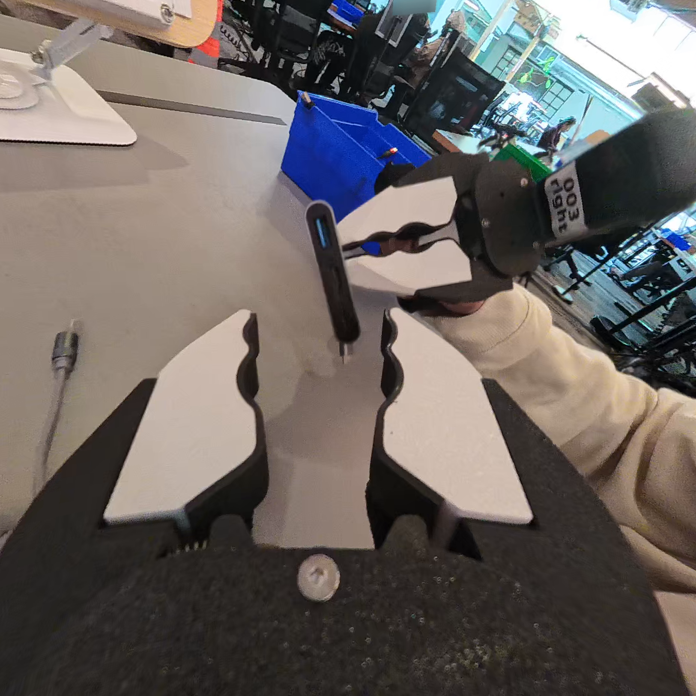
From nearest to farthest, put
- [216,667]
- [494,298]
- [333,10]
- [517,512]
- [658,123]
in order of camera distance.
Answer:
1. [216,667]
2. [517,512]
3. [658,123]
4. [494,298]
5. [333,10]

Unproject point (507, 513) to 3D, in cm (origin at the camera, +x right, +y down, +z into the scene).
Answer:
(2.8, 2.9, 6.4)

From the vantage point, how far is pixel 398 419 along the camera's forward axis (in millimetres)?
81

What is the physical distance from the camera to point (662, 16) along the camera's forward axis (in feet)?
16.35

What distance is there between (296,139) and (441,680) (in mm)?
536

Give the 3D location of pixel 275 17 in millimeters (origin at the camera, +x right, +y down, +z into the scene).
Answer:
(-523, -2376, 2371)

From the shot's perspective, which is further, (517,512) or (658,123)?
(658,123)

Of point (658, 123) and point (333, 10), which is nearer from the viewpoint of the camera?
point (658, 123)

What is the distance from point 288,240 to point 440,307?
0.21 m

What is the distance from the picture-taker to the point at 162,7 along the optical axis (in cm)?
26.9

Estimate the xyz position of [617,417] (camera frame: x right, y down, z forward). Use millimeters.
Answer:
(266, 68, 366)

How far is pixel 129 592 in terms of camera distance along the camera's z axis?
4.6 cm

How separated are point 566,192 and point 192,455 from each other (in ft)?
0.78

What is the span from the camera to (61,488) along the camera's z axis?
0.06 metres

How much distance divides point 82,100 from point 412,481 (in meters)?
0.52

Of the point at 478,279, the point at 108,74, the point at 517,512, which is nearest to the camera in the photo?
the point at 517,512

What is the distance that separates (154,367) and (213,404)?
0.17 m

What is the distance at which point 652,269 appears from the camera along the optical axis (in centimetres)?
425.3

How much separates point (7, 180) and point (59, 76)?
0.704ft

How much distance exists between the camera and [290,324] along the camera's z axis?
0.32m

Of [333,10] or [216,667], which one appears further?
[333,10]

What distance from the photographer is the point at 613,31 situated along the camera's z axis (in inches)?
198.88

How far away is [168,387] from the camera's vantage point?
0.09 meters
